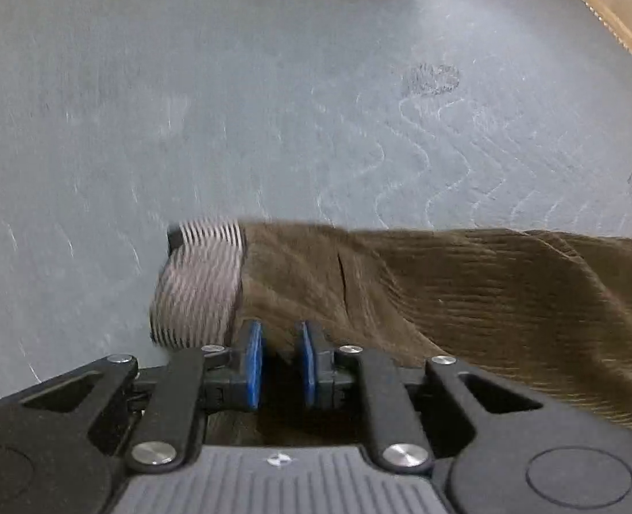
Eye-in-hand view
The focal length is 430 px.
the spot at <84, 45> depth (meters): 0.416
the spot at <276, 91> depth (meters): 0.434
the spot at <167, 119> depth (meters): 0.379
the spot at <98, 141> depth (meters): 0.348
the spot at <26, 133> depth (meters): 0.335
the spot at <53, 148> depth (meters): 0.334
